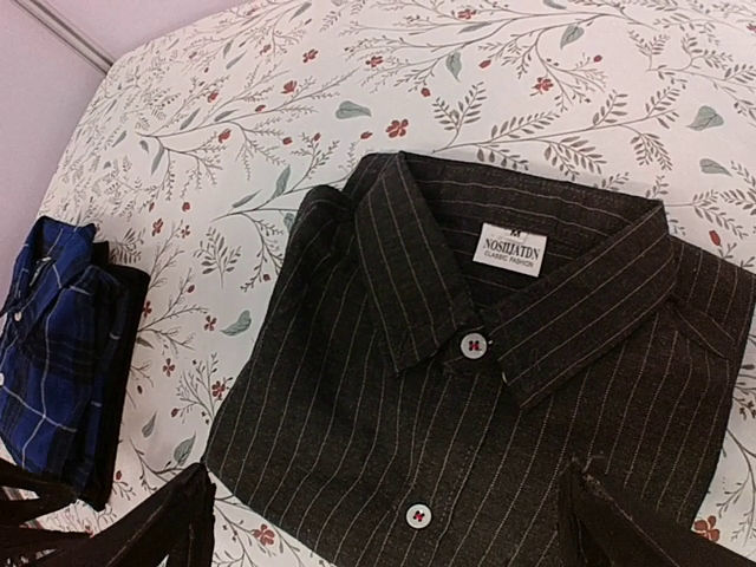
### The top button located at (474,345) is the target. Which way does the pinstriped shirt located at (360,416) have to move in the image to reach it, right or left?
right

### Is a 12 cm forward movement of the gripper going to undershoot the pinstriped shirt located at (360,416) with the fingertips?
no

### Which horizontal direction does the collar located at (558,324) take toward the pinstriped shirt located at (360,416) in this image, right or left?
left

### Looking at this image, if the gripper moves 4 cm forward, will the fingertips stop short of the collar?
yes

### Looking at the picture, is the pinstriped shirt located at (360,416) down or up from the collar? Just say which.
down

